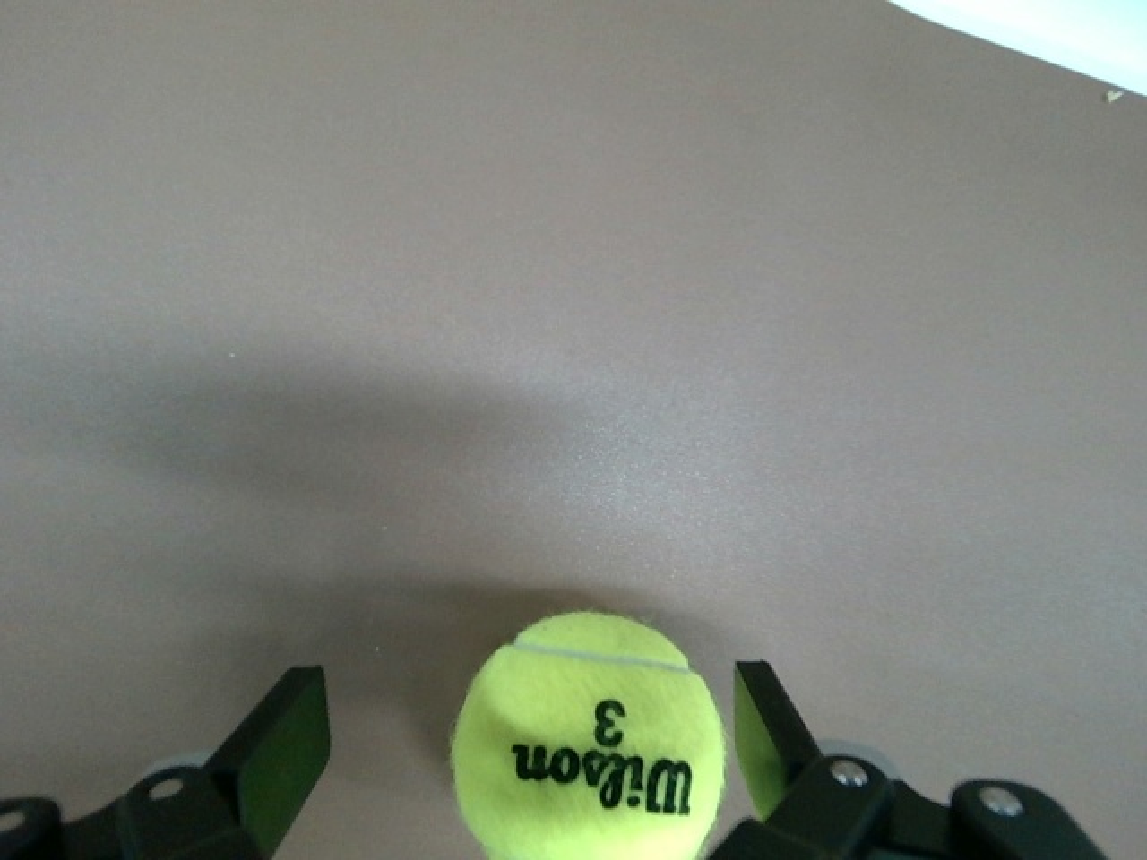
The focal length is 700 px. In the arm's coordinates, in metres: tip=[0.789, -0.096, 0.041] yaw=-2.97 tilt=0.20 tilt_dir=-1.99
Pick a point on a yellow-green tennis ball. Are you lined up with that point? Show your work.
Yellow-green tennis ball: at (586, 753)
Going straight down, the gripper lands at: (531, 685)
Offset right in the picture ~ 0.011 m
Offset up in the picture ~ -0.011 m
Picture right, in the arm's axes = (cos(yaw), sin(yaw)) = (cos(-2.97), sin(-2.97)) = (-0.985, -0.171)
Picture up, in the arm's axes = (-sin(yaw), cos(yaw)) = (0.171, -0.985)
Move = offset right * picture right + offset up * picture up = 0.011 * (-0.985, -0.171) + (-0.011) * (0.171, -0.985) = (-0.013, 0.009) m
Goal = tip + move = (0.789, -0.096) + (-0.013, 0.009) = (0.776, -0.087) m
Length of the move = sqrt((-0.013)**2 + 0.009**2) = 0.016 m
Lined up (within 0.02 m)? 0.016 < 0.02, so yes
